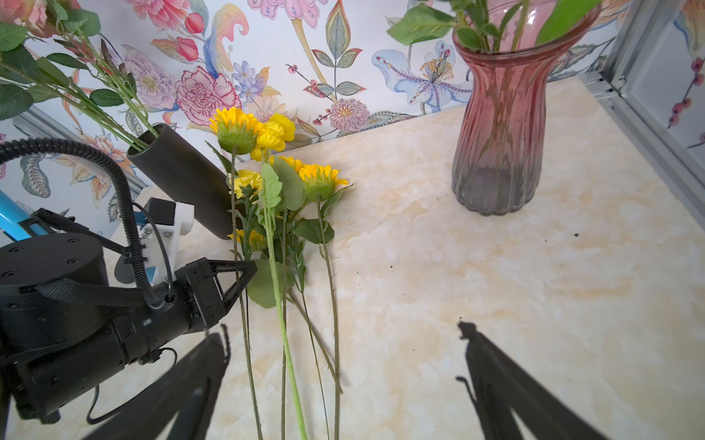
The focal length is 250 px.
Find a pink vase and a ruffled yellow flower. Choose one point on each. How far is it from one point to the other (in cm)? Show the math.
Pink vase: pixel (500, 141), depth: about 26.1 cm
Ruffled yellow flower: pixel (319, 178), depth: about 42.5 cm
Difference in the image plane: about 20.9 cm
Depth difference = 42.5 - 26.1 = 16.4 cm
Straight-line distance = sqrt(difference in the image plane^2 + depth difference^2) = sqrt(20.9^2 + 16.4^2) = 26.6 cm
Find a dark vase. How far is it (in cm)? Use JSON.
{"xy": [179, 170], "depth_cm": 37.7}
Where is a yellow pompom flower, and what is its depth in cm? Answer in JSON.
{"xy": [248, 178], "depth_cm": 42.4}
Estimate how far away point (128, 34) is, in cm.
45.0
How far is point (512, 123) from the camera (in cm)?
24.3
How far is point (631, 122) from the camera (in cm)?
36.2
